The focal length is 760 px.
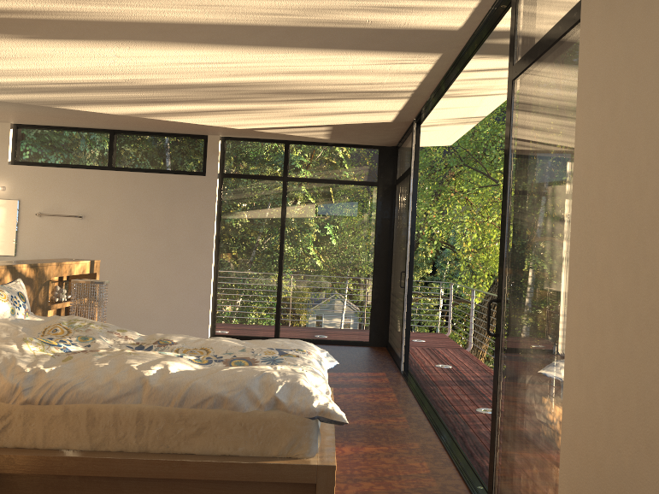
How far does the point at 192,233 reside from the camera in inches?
363

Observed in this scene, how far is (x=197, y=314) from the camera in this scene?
923 cm

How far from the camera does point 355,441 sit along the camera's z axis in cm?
470

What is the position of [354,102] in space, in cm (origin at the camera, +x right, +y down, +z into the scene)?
(21, -118, 619)

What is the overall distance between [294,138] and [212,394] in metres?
5.43

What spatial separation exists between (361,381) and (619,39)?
5176 mm

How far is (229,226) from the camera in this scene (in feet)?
30.6

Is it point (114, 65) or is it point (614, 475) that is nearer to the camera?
point (614, 475)

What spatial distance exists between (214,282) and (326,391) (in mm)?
5795

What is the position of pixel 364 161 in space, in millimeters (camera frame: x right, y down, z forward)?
(437, -1055, 9344)

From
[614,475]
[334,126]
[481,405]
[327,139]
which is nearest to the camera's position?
[614,475]

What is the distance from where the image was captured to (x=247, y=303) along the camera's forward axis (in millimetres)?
9335

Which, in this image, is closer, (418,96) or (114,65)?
(114,65)

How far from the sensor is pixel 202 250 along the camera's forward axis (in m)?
9.23

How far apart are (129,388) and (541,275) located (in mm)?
1838

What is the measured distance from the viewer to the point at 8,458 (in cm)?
323

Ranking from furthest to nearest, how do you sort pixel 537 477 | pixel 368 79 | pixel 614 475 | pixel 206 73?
pixel 368 79
pixel 206 73
pixel 537 477
pixel 614 475

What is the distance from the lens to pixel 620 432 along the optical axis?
1.87m

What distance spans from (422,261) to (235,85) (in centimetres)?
4061

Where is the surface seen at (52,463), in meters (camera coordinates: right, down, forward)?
(-1.15, 0.90, 3.23)

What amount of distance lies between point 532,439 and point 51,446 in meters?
2.01

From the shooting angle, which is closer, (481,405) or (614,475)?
(614,475)

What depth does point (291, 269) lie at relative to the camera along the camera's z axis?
30.6 ft
